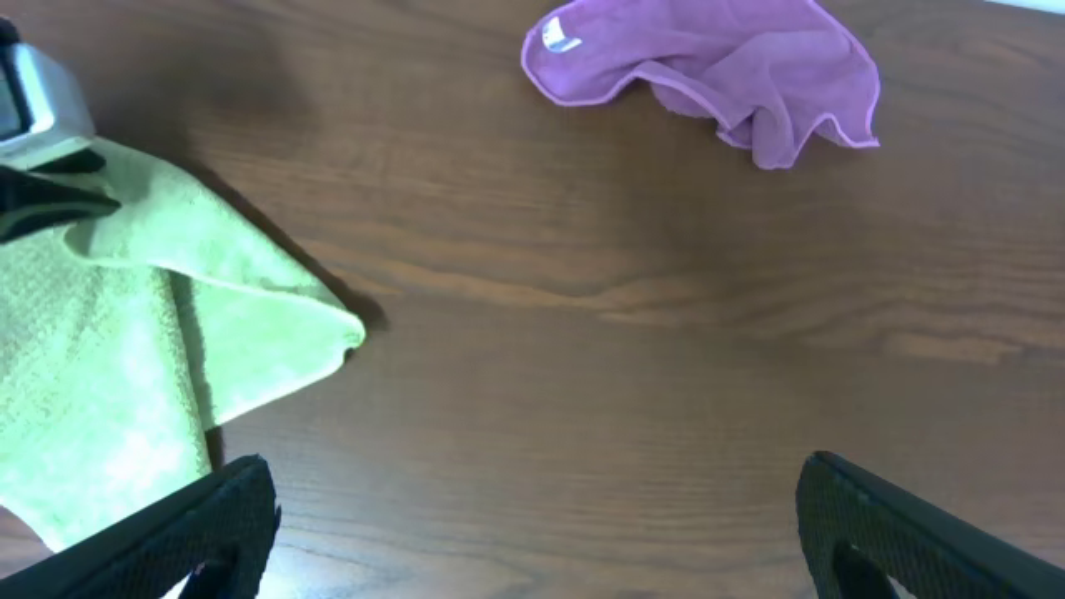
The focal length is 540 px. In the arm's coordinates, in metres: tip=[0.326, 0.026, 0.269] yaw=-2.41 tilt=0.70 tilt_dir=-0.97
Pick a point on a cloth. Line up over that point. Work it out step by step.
Cloth: pixel (752, 64)
Spot straight below the gripper: (482, 458)
Error right in the picture ~ 0.185 m
Error up in the picture ~ 0.278 m
Picture right, in the arm's axes = (cos(yaw), sin(yaw)) = (cos(-2.41), sin(-2.41)) = (-0.744, -0.668)
Picture up, in the arm's axes = (-sin(yaw), cos(yaw)) = (0.668, -0.744)
Move = error right * picture right + error up * picture up = 0.185 * (-0.744, -0.668) + 0.278 * (0.668, -0.744) = (0.048, -0.330) m
New position = tip + move = (0.326, 0.026) + (0.048, -0.330) = (0.374, -0.304) m
Length of the move = sqrt(0.048**2 + (-0.330)**2) = 0.333 m
Lined up already (within 0.02 m)? 0.333 >= 0.02, so no
